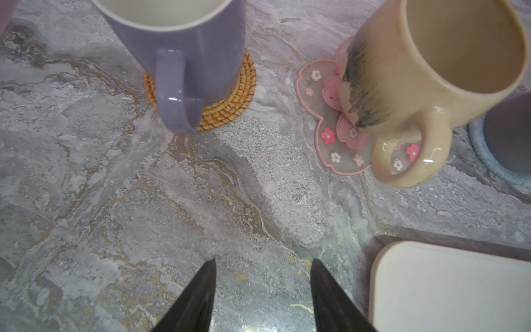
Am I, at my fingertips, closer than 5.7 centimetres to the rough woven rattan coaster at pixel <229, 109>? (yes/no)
no
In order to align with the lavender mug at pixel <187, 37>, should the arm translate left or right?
left
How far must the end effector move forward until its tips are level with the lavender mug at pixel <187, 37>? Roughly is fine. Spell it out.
five centimetres
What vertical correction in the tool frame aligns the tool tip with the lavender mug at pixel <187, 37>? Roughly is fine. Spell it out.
up ten centimetres
